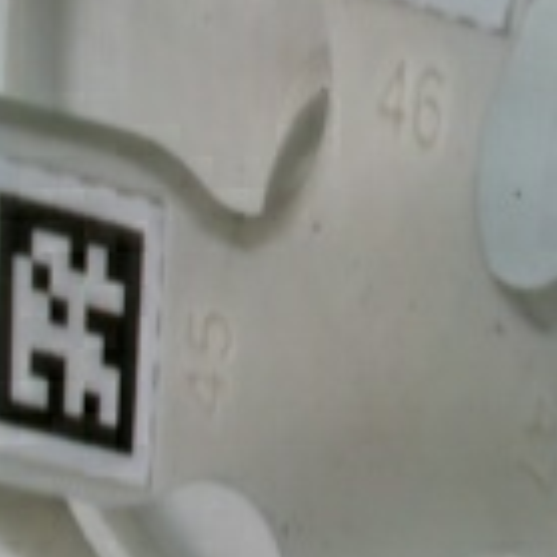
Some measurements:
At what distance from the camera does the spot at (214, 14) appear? I'd say 191mm.
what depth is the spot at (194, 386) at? I'd estimate 94mm.
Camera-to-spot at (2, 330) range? About 94mm.
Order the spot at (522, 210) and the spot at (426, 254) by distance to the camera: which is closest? The spot at (426, 254), it seems.
